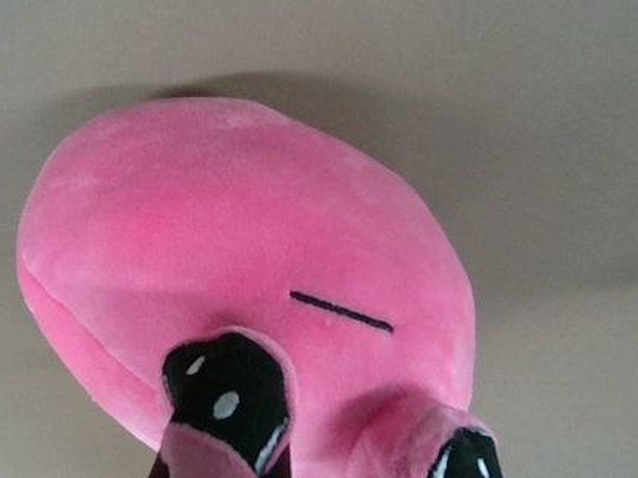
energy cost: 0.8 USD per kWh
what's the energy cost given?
The energy cost is 0.8 USD per kWh.

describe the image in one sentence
A close-up of a rounded pink plush with a black stitched line, with dark, white-marked gripper tips at the bottom edge and a plain greyish-beige surface behind it.

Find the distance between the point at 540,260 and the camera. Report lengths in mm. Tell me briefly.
The point at 540,260 appears at a camera distance of 340 millimeters.

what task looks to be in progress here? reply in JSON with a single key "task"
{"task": "gripping or reaching for a soft plush toy"}

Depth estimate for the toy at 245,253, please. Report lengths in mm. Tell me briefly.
Measured from the camera, the toy at 245,253 is 174 millimeters away.

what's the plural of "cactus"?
The plural of "cactus" is "cacti", though "cactuses" is also accepted.

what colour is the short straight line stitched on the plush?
The stitched line is black.

